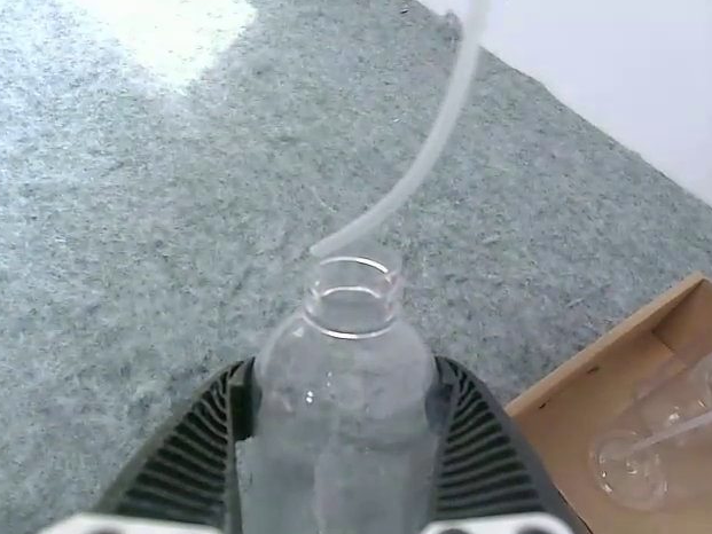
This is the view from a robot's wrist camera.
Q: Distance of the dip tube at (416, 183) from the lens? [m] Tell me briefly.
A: The z-distance from the camera to the dip tube at (416, 183) is 0.323 metres.
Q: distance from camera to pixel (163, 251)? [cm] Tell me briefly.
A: The camera is separated from pixel (163, 251) by 27.7 centimetres.
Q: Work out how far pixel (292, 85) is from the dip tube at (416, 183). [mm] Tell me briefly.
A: As the crow flies, pixel (292, 85) to the dip tube at (416, 183) is 122 millimetres.
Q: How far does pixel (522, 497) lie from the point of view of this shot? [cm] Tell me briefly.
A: Pixel (522, 497) is at a depth of 8.2 centimetres.
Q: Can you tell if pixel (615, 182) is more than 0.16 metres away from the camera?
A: yes
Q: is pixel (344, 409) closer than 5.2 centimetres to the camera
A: no
